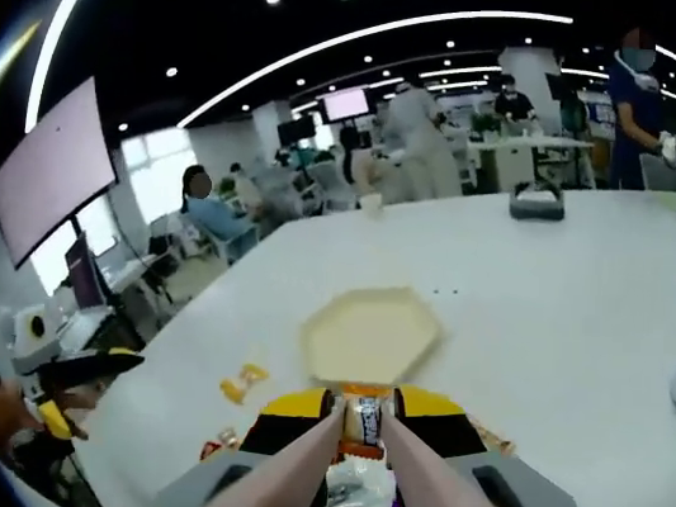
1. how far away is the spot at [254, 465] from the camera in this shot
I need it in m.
0.049 m
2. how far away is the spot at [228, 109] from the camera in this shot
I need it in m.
5.447 m
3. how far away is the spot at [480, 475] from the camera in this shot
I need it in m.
0.041 m
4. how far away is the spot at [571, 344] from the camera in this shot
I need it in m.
0.241 m
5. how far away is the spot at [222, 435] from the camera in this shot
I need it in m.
0.278 m
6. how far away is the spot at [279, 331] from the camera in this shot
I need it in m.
0.480 m
